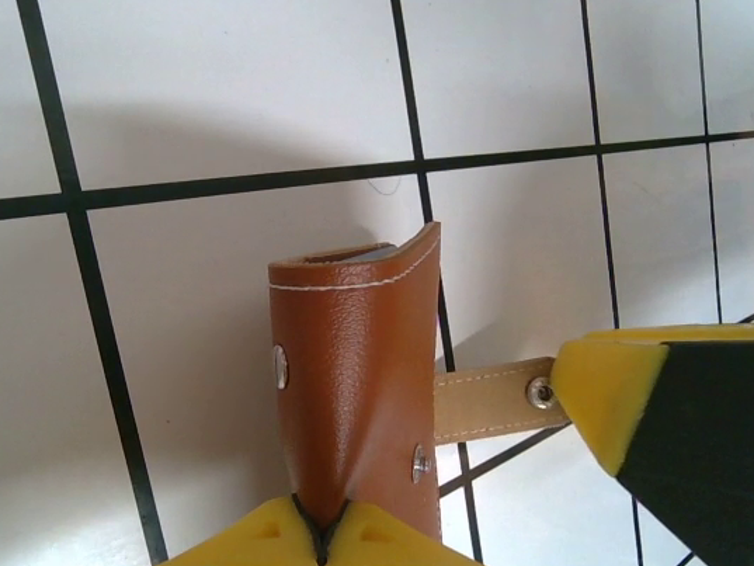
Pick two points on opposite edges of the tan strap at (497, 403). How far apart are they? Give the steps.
Physical span ≈ 2.0 cm
Opposite edges: (493, 367), (502, 434)
Apparent span = √((502 - 493)² + (434 - 367)²) = 68 px
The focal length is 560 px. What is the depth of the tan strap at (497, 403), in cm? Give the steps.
Distance = focal length × physical span / apparent span = 560 × 2.0 / 68 = 16.5 cm
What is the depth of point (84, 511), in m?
0.116
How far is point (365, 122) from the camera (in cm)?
15.5
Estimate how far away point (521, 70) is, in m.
0.192
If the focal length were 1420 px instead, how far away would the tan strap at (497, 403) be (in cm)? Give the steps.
Distance = focal length × physical span / apparent span = 1420 × 2.0 / 68 = 41.8 cm
